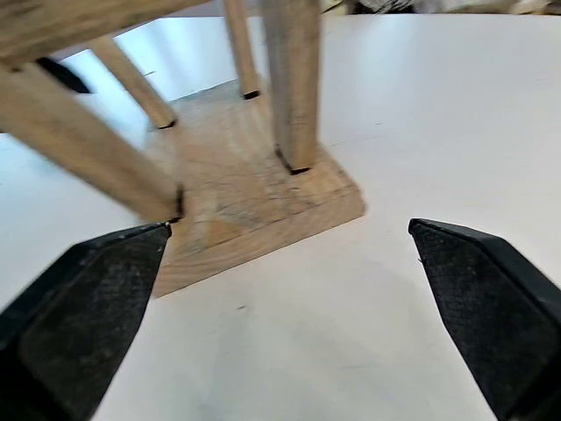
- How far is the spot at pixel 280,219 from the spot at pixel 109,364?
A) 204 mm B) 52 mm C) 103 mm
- C
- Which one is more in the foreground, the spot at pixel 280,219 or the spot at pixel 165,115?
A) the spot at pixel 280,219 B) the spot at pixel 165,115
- A
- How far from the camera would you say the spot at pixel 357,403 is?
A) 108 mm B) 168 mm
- A
